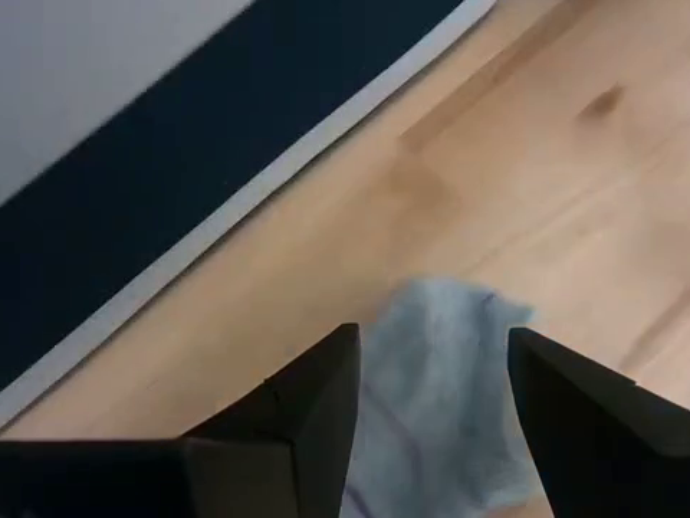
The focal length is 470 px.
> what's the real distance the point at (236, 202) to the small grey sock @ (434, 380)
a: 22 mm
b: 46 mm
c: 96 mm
c
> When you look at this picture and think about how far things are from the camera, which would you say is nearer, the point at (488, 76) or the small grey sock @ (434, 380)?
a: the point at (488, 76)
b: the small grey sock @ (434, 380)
b
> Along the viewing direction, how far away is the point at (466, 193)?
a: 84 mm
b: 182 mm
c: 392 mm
b
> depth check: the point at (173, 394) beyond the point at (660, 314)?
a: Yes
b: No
a
